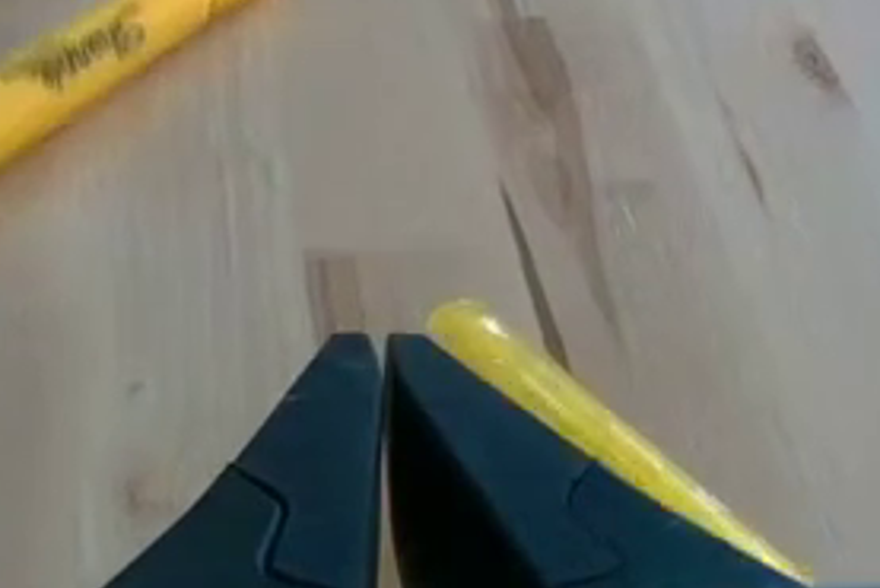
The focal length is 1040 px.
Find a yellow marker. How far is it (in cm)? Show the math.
Position in the image: (11, 106)
Endpoints: (38, 38), (81, 108)
Size in the image = √((81 − 38)² + (108 − 38)²) = 82 px
True size ≈ 1.8 cm
Distance from the camera = focal length × true size ÷ size in the image = 1040 × 1.8 ÷ 82 = 22.8 cm
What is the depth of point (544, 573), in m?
0.06
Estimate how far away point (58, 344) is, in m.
0.20
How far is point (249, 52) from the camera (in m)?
0.24
